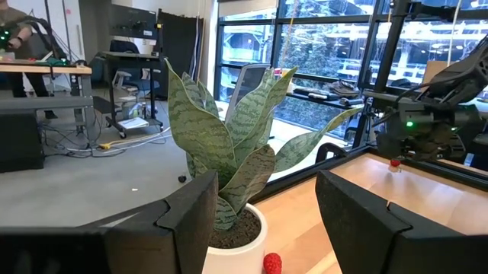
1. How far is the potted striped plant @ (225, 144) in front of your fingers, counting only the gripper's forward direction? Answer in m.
0.090m
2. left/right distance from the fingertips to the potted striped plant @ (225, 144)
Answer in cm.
left by 2.8cm
